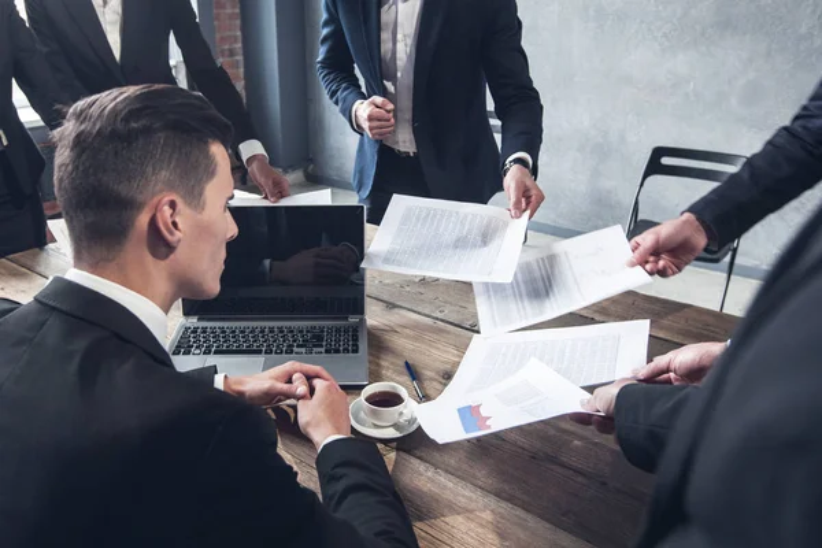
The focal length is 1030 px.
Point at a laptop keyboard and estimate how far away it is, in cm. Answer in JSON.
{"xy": [266, 340], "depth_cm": 180.6}
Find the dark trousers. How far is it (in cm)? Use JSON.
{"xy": [393, 182], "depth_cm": 247.5}
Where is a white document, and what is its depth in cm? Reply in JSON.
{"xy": [555, 352], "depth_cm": 173.2}
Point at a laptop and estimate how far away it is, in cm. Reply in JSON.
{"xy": [284, 296], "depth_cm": 186.3}
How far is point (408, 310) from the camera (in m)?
1.95
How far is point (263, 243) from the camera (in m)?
1.84
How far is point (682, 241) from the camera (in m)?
1.84
